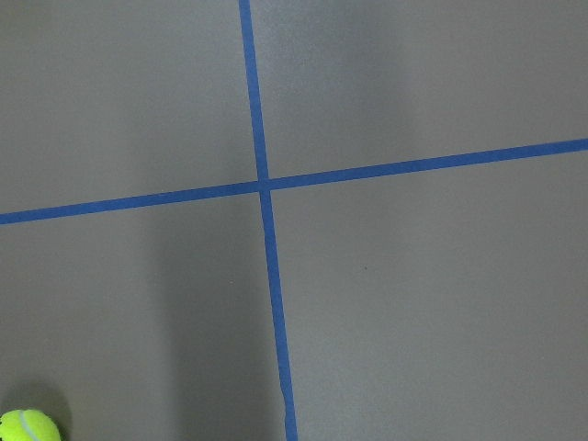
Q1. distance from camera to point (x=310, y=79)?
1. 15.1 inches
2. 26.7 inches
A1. 1

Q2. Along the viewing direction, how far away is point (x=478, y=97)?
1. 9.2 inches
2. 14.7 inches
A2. 2

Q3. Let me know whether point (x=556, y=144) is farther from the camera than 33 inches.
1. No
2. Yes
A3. 1

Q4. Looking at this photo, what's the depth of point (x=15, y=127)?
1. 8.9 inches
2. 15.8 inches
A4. 2

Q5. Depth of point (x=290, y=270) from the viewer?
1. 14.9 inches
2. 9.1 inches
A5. 1

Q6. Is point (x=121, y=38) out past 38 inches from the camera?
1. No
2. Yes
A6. 1

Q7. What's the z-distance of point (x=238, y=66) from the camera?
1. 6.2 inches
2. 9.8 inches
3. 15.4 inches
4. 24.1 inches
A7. 3

